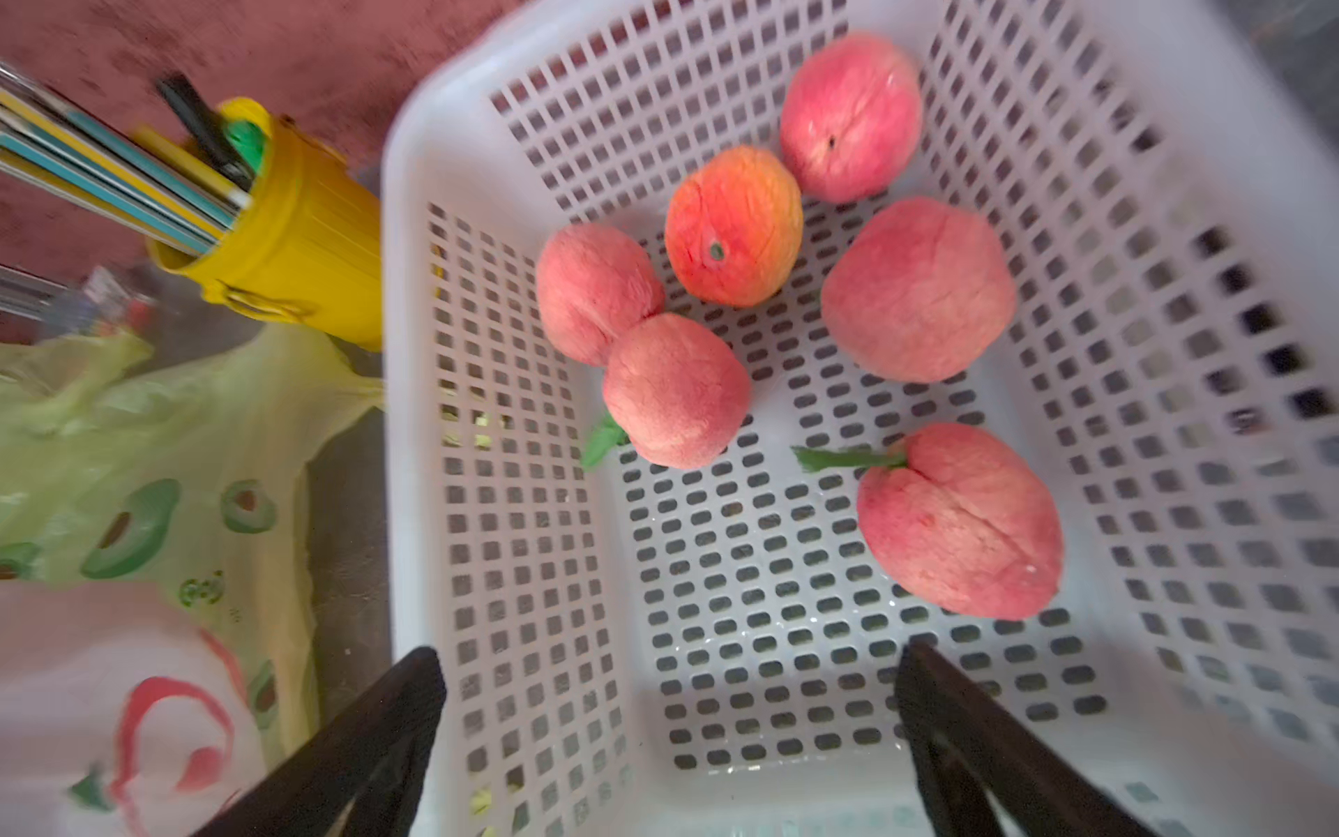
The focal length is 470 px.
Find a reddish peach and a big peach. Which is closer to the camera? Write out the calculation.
Reddish peach: pixel (597, 291), depth ~ 22.0 cm
Big peach: pixel (736, 216), depth ~ 19.8 cm
Depths: 19.8 < 22.0
Answer: big peach
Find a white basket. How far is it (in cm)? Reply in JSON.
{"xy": [667, 623], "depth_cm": 23.0}
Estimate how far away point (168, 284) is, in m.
0.473
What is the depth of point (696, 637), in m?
0.225
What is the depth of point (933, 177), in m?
0.222
